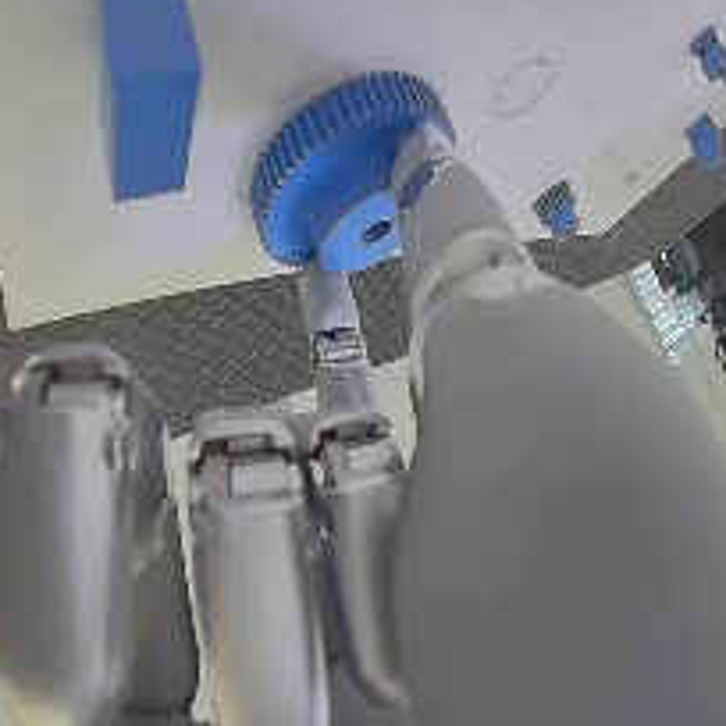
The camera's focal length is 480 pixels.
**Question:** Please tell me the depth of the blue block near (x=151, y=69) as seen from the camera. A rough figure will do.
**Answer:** 6 cm.

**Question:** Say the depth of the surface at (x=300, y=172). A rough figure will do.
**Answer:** 12 cm.

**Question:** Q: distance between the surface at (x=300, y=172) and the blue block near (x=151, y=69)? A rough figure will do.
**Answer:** 6 cm.

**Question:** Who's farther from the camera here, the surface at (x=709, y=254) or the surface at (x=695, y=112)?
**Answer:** The surface at (x=709, y=254).

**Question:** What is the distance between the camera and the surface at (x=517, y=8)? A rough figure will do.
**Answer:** 11 cm.

